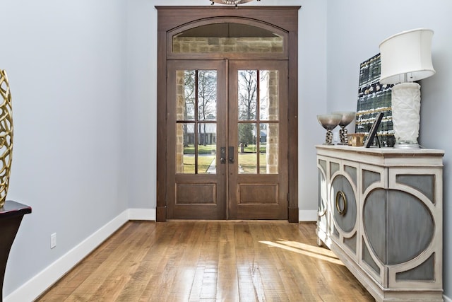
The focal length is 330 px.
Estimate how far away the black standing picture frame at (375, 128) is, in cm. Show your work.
Opposite edges: (382, 112), (378, 146)
Physical span ~ 25.5 cm
Span in the image = sqrt((382 - 378)**2 + (146 - 112)**2) = 34 px
Depth = focal length * physical span / span in the image = 330 * 25.5 / 34 = 247.5 cm
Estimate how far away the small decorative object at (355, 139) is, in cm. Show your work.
Opposite edges: (347, 139), (364, 139)
Physical span ~ 13.7 cm
Span in the image = 364 - 347 = 17 px
Depth = focal length * physical span / span in the image = 330 * 13.7 / 17 = 265.9 cm
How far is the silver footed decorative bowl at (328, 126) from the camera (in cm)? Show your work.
Opposite edges: (329, 113), (329, 144)
Physical span ~ 30.5 cm
Span in the image = 144 - 113 = 31 px
Depth = focal length * physical span / span in the image = 330 * 30.5 / 31 = 324.7 cm
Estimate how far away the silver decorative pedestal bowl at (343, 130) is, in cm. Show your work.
Opposite edges: (344, 111), (344, 144)
Physical span ~ 32.5 cm
Span in the image = 144 - 111 = 33 px
Depth = focal length * physical span / span in the image = 330 * 32.5 / 33 = 325.0 cm
